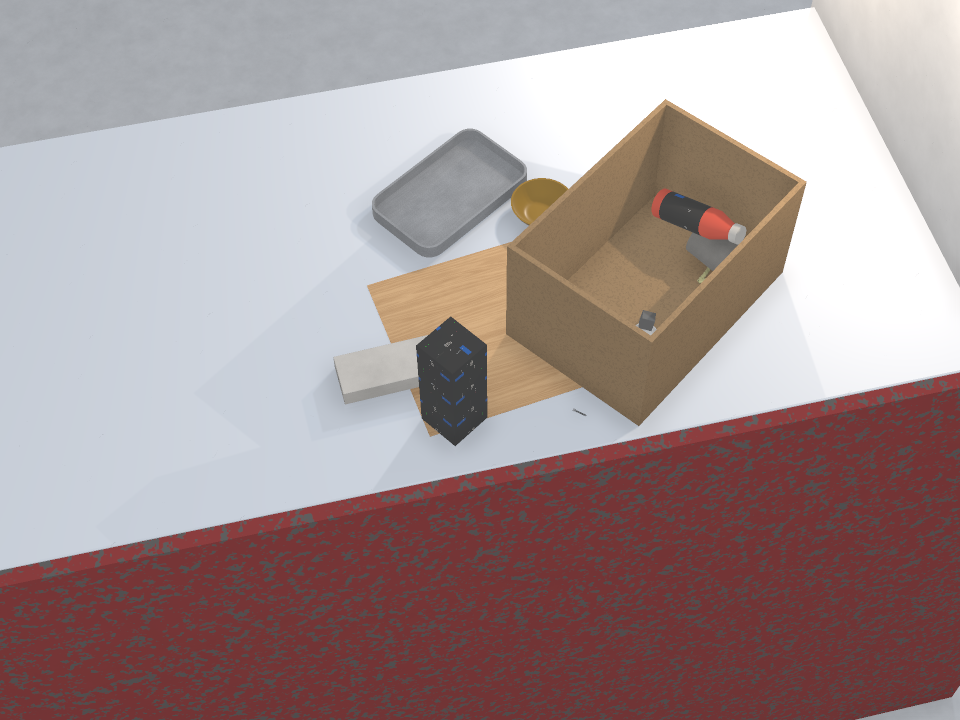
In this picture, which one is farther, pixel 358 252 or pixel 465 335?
pixel 358 252

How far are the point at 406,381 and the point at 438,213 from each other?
0.349 m

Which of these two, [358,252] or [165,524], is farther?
[358,252]

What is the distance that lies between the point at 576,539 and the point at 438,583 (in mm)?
182

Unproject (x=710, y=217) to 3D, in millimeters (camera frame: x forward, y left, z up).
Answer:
(2271, -356, 220)

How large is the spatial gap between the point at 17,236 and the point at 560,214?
0.909m

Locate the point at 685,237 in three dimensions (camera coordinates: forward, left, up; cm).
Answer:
(239.8, -33.5, 20.0)

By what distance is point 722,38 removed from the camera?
265.9cm

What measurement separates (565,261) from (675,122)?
0.898ft

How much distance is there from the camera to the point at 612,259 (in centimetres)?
237.4

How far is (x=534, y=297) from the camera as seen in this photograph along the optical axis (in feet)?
7.083

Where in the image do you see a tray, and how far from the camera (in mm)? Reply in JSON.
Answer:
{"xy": [449, 192], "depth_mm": 2457}

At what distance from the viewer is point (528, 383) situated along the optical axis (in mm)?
2246

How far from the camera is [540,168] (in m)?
2.489

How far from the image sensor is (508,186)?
2463 mm

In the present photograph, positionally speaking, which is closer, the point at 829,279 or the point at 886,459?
the point at 886,459

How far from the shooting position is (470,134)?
2.513 meters

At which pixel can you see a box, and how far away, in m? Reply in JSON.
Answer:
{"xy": [452, 380], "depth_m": 2.036}

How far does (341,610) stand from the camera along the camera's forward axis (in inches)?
72.67
